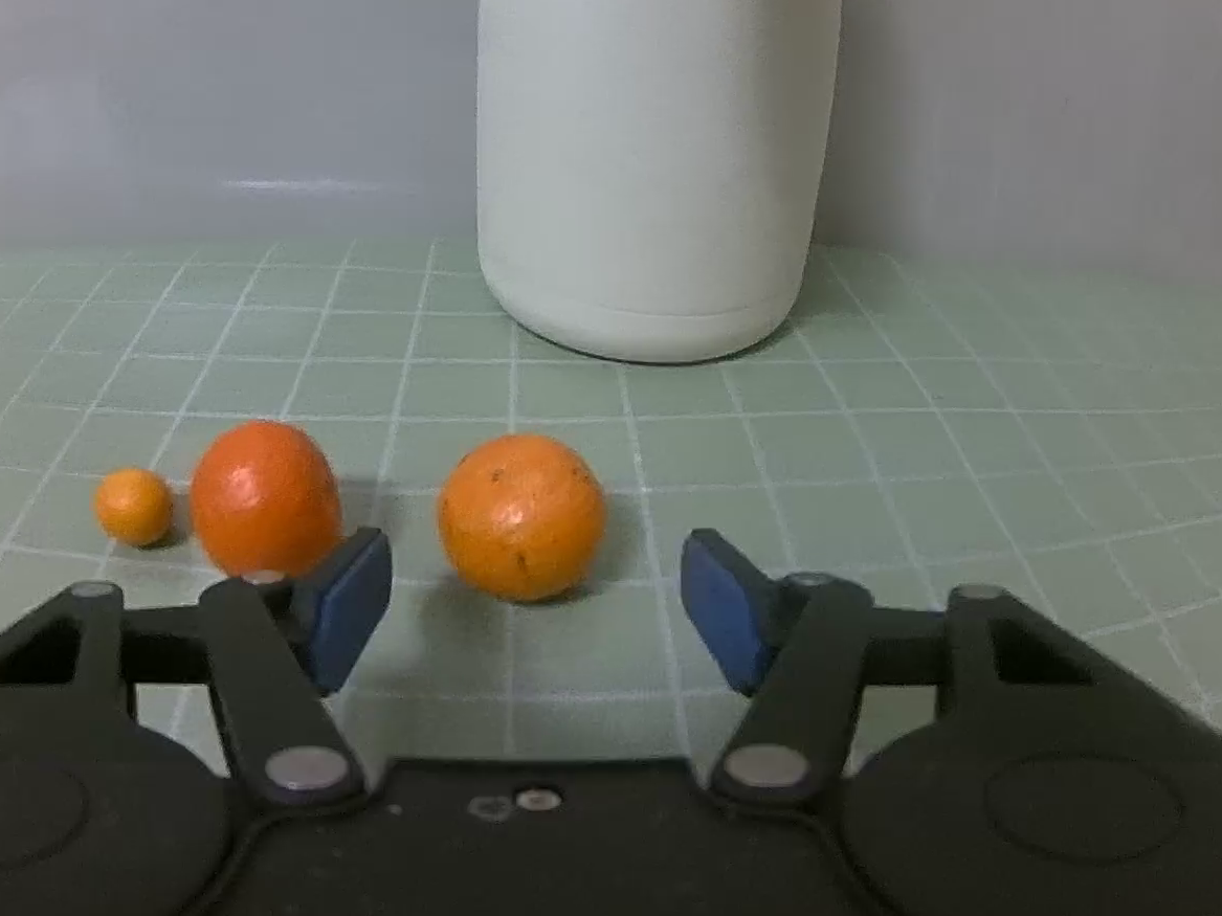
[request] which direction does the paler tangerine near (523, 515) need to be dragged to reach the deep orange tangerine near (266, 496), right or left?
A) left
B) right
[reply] A)
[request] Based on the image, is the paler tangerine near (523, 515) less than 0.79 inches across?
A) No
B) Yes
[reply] A)
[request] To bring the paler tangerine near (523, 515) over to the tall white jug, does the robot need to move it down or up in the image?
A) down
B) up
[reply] B)
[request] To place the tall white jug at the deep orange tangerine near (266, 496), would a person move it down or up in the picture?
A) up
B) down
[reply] B)
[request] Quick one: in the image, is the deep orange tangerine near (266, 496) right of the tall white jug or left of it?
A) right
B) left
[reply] B)
